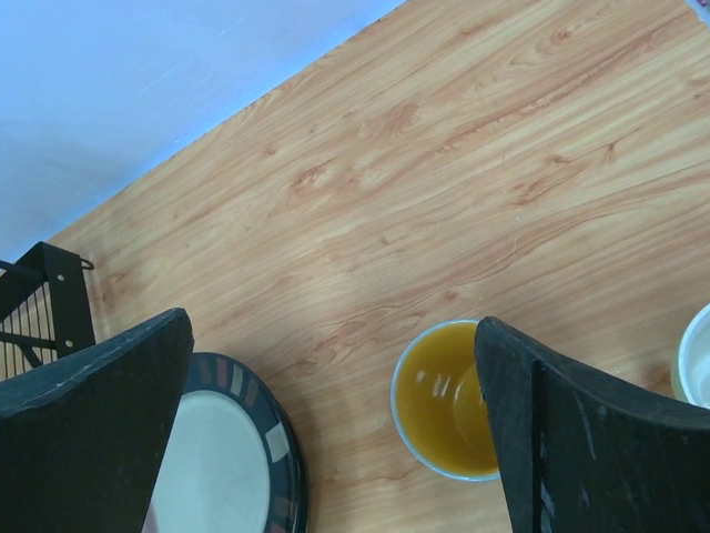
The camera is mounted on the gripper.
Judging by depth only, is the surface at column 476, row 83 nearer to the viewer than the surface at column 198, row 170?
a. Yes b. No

a

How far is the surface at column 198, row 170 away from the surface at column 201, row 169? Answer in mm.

5 mm

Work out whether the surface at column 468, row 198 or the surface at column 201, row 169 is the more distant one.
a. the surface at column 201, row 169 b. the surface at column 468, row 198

a

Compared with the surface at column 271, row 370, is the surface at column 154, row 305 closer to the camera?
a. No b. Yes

a

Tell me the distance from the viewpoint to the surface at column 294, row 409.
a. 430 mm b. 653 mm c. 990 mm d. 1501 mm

a

